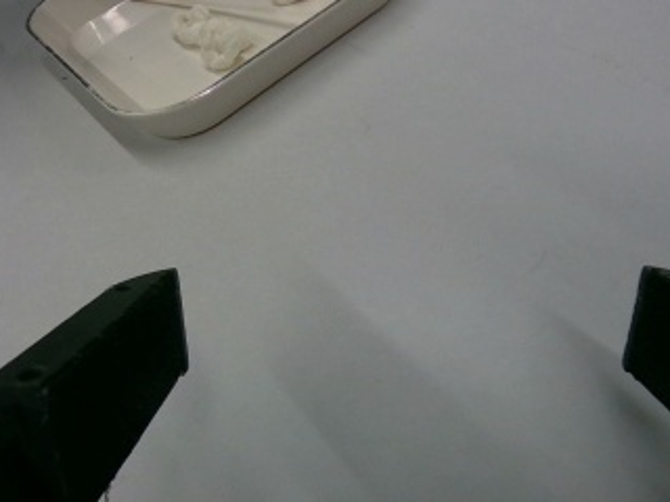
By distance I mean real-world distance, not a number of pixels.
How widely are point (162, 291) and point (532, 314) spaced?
8.6 centimetres

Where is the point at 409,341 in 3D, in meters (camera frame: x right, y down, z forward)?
(0.019, 0.023, 0.116)

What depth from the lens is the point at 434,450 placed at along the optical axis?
10.0 centimetres

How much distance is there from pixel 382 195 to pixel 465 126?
0.04 metres

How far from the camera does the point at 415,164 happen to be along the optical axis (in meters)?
0.15

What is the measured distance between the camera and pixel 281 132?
173 millimetres

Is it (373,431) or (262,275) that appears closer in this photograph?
(373,431)

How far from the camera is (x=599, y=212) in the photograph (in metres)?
0.12

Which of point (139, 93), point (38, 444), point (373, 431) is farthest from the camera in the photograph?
point (139, 93)

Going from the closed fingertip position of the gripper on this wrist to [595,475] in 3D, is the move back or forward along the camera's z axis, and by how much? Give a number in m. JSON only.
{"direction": "back", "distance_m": 0.021}

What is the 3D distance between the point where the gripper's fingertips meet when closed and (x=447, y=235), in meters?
0.03

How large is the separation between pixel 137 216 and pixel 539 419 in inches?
5.57

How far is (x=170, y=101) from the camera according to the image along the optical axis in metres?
0.20

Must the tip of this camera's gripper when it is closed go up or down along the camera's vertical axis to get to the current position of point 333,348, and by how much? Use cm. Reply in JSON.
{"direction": "down", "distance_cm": 1.9}

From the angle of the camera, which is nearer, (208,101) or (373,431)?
(373,431)

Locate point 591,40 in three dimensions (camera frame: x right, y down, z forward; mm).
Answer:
(96, -79, 164)

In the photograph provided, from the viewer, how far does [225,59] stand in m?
0.19

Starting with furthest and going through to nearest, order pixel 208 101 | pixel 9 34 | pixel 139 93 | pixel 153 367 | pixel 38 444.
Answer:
pixel 9 34 > pixel 139 93 > pixel 208 101 > pixel 153 367 > pixel 38 444

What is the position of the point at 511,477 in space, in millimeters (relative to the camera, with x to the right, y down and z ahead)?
(38, 48, 94)

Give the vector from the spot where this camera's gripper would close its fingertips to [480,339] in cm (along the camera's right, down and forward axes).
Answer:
(2.1, 1.6, 0.0)

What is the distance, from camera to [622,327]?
10.5 centimetres

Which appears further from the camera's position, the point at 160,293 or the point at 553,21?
the point at 553,21

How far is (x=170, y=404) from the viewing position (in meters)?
0.12

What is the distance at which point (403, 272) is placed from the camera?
0.418 feet

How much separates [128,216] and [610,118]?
16.7 centimetres

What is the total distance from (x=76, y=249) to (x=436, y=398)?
13.1cm

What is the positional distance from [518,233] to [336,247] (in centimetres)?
5.3
